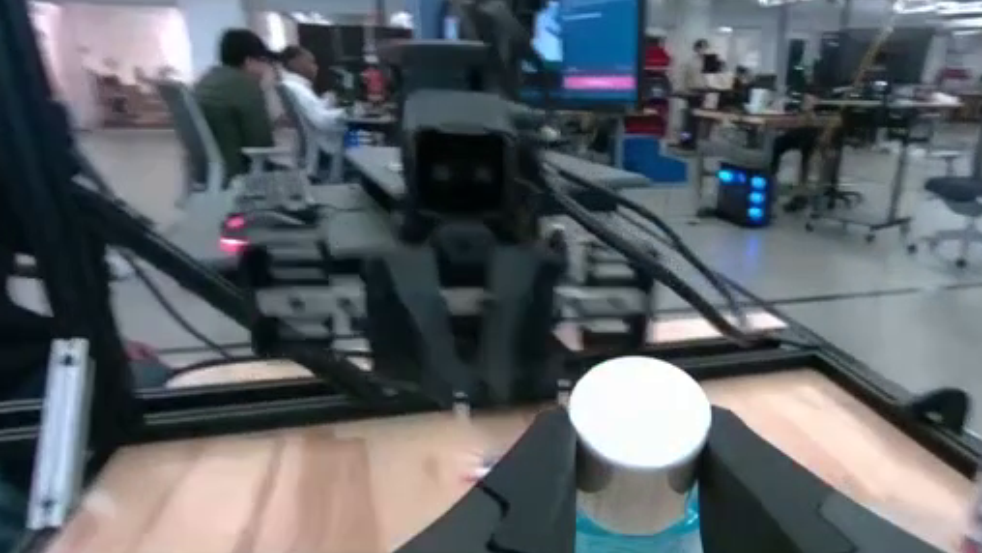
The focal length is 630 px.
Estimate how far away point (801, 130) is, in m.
4.860
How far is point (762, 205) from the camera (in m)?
4.879
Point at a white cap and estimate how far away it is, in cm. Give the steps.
Position in the image: (638, 403)
Edge pixels: (639, 356), (639, 532)
Size in the image = 532 − 356 = 176 px
True size ≈ 3.0 cm
Depth = focal length × true size ÷ size in the image = 630 × 3.0 ÷ 176 = 10.7 cm
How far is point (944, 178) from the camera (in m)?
4.093
